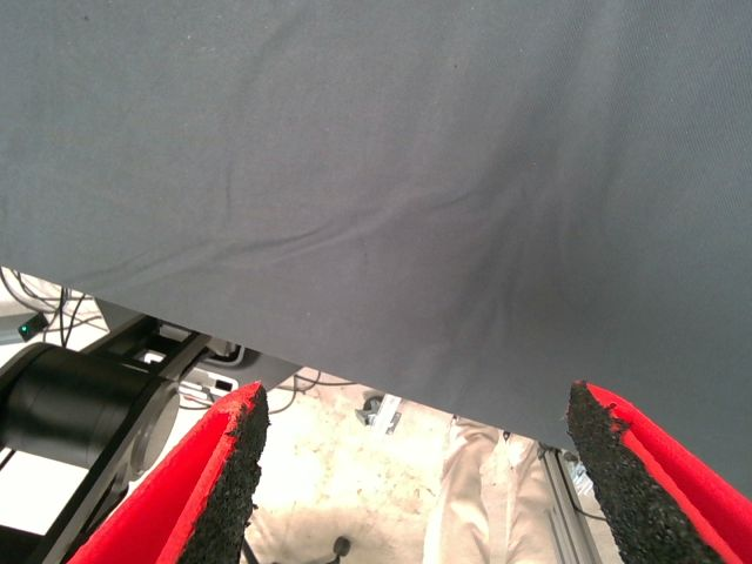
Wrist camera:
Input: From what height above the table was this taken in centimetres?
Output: 22.7
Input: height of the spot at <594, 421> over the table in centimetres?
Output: 15.9
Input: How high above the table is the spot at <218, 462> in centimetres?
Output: 17.6
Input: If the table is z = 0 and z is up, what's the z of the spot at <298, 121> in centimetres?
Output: 0.0
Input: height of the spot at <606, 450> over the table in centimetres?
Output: 16.5
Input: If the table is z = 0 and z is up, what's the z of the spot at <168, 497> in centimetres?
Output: 18.3
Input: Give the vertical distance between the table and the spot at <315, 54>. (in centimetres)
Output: 0.0
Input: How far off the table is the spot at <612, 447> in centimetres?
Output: 16.7
